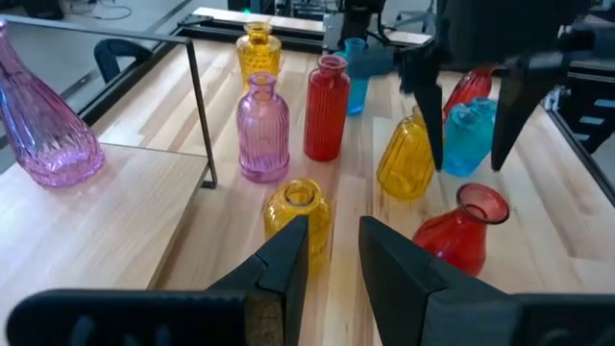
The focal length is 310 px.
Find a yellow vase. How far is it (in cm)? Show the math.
Position in the image: (259, 46)
Edge pixels: (238, 56), (280, 48)
Size in pixels = sqrt((280 - 238)**2 + (56 - 48)**2) = 43 px
Physical size ~ 7.0 cm
Depth = focal length * physical size / size in pixels = 310 * 7.0 / 43 = 50.5 cm
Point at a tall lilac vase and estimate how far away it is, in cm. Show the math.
Position in the image: (263, 107)
Edge pixels: (262, 73), (262, 182)
Size in pixels = 182 - 73 = 109 px
Physical size ~ 12.9 cm
Depth = focal length * physical size / size in pixels = 310 * 12.9 / 109 = 36.7 cm
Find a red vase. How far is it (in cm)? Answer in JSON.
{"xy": [449, 235], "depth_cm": 28.0}
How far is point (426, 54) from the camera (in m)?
0.224
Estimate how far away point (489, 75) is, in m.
0.455
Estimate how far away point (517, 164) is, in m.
0.452
